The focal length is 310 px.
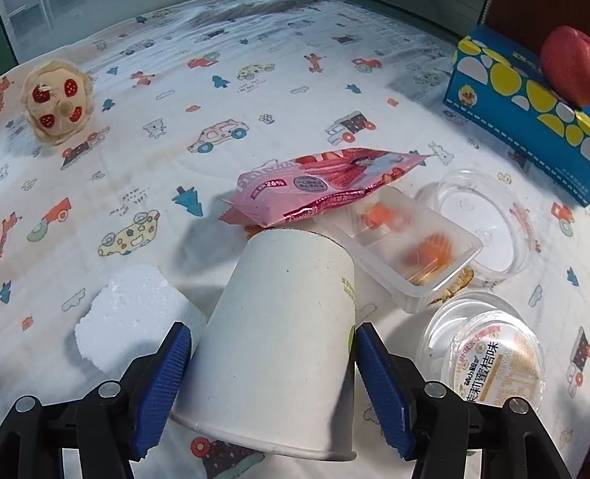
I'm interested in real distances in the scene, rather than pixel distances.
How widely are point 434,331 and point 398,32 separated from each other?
48.9 cm

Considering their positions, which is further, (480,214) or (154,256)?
(480,214)

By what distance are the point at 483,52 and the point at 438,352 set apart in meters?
0.28

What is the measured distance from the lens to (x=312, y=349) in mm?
96

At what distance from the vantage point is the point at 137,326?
13.5 centimetres

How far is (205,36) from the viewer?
1.210ft

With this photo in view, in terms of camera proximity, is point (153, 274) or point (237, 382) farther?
point (153, 274)

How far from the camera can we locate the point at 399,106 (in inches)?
11.39

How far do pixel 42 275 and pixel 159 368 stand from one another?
16.6cm

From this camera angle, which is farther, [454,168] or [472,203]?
[454,168]

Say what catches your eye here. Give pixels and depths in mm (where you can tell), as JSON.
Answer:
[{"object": "clear plastic tray", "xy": [417, 246]}, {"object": "labelled jelly cup", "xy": [487, 356], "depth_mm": 119}, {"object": "white paper cup", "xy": [281, 351], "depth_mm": 93}, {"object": "plush toy", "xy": [55, 101], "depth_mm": 197}, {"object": "pink snack wrapper", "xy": [321, 186], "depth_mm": 177}]

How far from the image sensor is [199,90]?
28.4cm

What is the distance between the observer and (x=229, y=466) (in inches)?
4.86

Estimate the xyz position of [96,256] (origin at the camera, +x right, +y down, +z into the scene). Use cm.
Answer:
(-13.4, 1.0, 17.9)

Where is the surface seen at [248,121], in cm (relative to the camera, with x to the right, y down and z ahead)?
(-4.0, -10.5, 25.8)

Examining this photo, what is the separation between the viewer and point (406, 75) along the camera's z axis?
331 millimetres

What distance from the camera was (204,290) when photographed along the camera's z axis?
0.17m

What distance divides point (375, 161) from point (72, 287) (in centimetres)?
21.8
